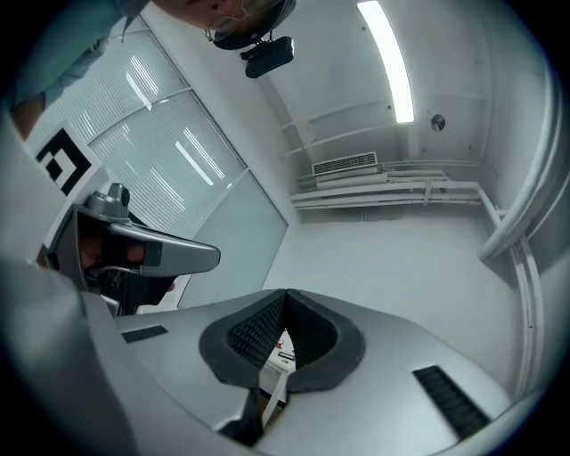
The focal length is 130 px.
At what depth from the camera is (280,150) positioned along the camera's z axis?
2073mm

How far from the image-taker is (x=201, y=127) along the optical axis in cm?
102.7

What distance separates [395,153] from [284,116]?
1.927m

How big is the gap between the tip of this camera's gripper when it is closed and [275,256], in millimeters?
1879

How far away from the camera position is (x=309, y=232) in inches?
90.20

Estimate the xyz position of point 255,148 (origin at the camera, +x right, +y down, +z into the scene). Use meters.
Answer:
(-0.417, -0.967, 1.624)

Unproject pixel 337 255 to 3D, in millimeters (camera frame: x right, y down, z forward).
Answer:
(706, 473, 1793)

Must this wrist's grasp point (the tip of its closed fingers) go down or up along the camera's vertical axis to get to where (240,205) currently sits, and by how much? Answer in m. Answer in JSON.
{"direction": "up", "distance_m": 0.235}

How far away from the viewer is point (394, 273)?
1261mm

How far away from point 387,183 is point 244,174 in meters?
1.804

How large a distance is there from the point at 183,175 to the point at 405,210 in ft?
9.179

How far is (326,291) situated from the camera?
153.2 cm

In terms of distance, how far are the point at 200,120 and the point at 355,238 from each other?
2.370 metres

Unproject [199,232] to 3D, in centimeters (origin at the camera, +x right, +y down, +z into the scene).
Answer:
(-76.8, 10.1, 106.8)

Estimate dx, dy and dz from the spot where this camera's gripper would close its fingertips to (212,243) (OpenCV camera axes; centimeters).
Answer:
(-69.3, 15.5, 105.7)

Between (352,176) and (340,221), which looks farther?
(340,221)

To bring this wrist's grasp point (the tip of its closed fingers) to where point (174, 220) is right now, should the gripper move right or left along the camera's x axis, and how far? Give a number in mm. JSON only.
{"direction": "left", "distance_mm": 890}

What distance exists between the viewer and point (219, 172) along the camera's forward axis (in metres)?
1.235

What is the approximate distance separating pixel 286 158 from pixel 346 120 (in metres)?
1.143

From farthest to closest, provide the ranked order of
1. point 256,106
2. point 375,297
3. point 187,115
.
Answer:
point 256,106, point 375,297, point 187,115

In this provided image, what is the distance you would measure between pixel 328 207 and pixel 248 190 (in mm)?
1264

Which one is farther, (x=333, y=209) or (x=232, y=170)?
(x=333, y=209)

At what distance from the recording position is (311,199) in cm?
221.4

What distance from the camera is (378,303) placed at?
116.5 cm

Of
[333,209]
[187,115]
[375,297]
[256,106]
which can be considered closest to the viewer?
[187,115]

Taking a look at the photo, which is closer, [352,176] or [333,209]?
[352,176]

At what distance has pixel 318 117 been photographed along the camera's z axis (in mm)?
1673
